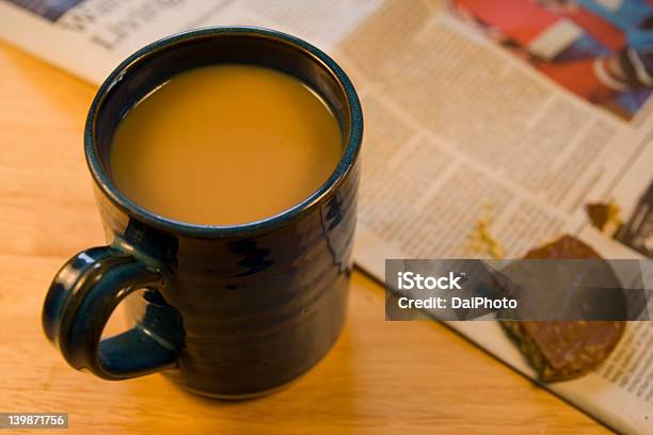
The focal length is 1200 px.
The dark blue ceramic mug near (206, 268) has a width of 3.4 inches.
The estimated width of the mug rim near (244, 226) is 3.5 inches.
